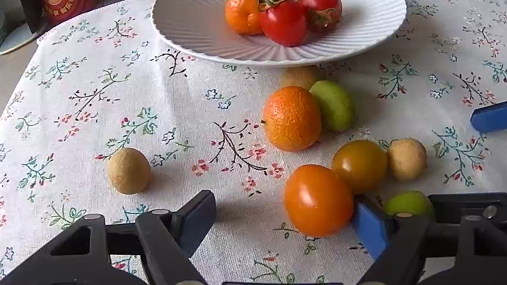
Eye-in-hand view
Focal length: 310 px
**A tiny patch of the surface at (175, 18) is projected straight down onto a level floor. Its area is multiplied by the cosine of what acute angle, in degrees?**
30

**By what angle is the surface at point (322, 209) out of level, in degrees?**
31

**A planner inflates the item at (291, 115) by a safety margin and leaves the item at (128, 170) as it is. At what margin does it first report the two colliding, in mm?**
68

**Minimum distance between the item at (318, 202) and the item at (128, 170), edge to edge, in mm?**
77

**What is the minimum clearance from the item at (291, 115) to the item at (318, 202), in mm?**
22

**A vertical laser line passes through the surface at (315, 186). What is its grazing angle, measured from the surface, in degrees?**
81

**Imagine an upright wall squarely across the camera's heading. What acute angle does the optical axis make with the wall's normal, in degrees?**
52

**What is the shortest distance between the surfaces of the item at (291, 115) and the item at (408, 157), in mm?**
39

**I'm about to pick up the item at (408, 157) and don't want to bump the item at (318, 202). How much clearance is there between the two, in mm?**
34

